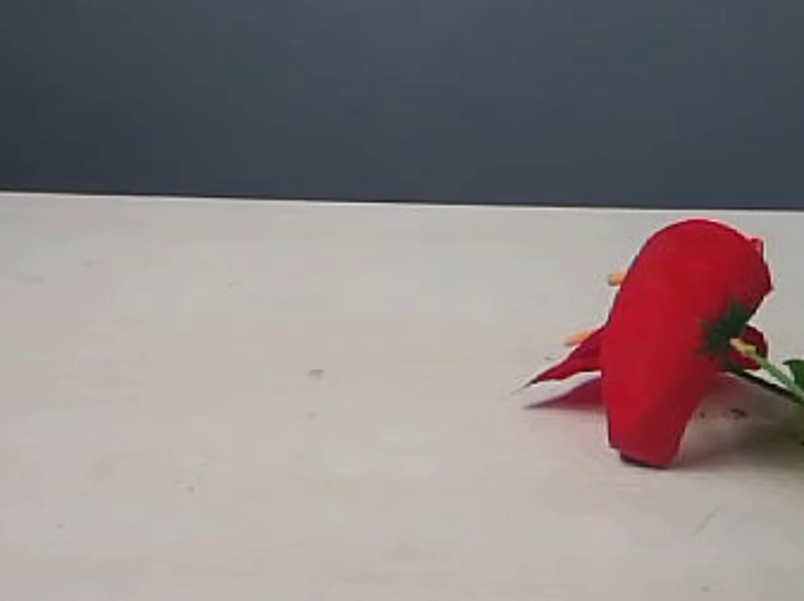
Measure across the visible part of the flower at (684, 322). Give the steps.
Real span ≈ 8.4 cm
Endpoints: (607, 412), (757, 239)
Span in pixels = √((757 − 607)² + (412 − 239)²) = 229 px
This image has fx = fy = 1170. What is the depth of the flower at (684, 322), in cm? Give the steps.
Distance = focal length × real span ÷ span in pixels = 1170 × 8.4 ÷ 229 = 42.9 cm
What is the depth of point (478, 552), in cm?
40.8
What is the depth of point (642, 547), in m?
0.412
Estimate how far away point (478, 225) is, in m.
0.650
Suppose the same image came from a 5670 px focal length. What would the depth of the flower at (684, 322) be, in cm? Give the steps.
Distance = focal length × real span ÷ span in pixels = 5670 × 8.4 ÷ 229 = 208.0 cm
